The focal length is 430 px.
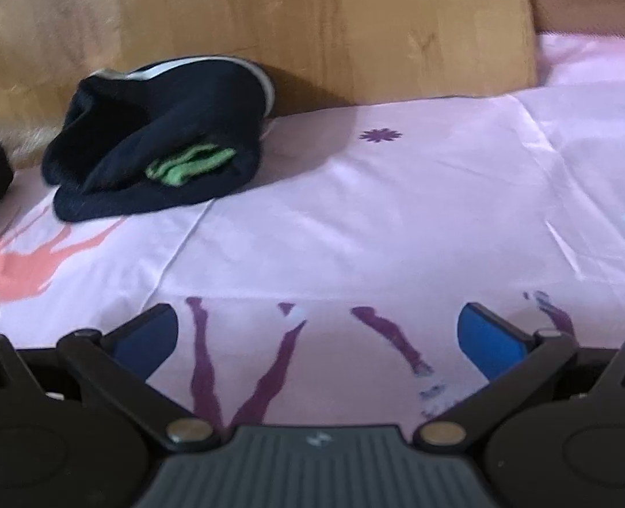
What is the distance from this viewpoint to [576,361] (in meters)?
0.08

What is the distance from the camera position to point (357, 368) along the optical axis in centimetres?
15.5

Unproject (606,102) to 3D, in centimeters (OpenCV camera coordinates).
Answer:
(23.8, -11.7, 27.1)

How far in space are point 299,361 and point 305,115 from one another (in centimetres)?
26.4

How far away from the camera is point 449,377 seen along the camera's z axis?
0.14m

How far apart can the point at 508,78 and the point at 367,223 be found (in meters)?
0.21

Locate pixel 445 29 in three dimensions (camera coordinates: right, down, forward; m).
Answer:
(0.108, -0.181, 0.302)

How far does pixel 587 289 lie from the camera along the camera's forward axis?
15.8 centimetres

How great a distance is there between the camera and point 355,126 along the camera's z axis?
328mm

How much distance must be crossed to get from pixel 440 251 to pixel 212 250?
0.394 ft

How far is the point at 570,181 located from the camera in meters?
0.21

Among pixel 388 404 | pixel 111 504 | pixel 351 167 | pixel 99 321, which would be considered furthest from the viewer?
pixel 351 167

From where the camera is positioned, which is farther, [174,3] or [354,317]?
[174,3]

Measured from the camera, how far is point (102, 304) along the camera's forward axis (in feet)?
0.68

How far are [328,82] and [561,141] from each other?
0.664 ft

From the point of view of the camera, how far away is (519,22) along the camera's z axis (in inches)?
11.18

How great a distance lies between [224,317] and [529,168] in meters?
0.19

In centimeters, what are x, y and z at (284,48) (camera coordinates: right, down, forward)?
(-2.6, -17.8, 34.2)

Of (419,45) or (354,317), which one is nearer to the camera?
(354,317)

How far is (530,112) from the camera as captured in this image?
284mm

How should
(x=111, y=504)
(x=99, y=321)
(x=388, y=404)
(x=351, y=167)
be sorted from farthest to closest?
(x=351, y=167) > (x=99, y=321) > (x=388, y=404) > (x=111, y=504)

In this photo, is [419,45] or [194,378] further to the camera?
[419,45]

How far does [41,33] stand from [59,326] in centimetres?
40.2
